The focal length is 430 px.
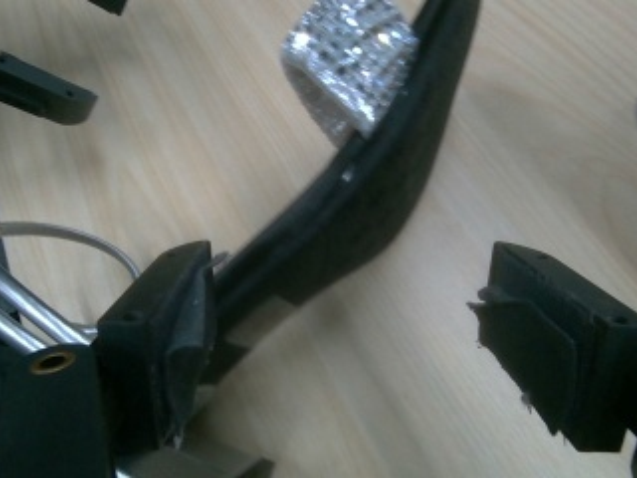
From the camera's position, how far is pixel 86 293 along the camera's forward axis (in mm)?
195

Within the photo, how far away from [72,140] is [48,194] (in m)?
0.034

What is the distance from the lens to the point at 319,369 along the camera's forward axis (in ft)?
0.567

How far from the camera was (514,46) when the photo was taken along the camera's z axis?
0.226 m

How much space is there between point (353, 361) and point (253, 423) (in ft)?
0.149

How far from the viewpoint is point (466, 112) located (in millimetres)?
213

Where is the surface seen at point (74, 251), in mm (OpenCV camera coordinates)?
(-117, 6, 204)

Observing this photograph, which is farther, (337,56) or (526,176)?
(526,176)

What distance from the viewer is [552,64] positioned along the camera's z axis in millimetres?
220

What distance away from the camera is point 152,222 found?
0.208 meters

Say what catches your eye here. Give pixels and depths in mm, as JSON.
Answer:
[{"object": "black sandal", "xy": [367, 200], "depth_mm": 120}, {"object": "glittering rhinestone strap", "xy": [347, 60], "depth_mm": 115}]

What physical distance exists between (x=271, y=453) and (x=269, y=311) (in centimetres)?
6.6

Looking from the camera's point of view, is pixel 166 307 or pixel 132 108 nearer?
pixel 166 307

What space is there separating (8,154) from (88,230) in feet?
0.246

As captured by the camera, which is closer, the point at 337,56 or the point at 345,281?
the point at 337,56

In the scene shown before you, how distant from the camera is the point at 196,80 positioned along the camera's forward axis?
0.789 feet

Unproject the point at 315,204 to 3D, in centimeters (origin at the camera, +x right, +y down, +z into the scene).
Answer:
(-0.1, -0.9, 11.2)

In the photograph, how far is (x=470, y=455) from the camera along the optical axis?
0.511 ft
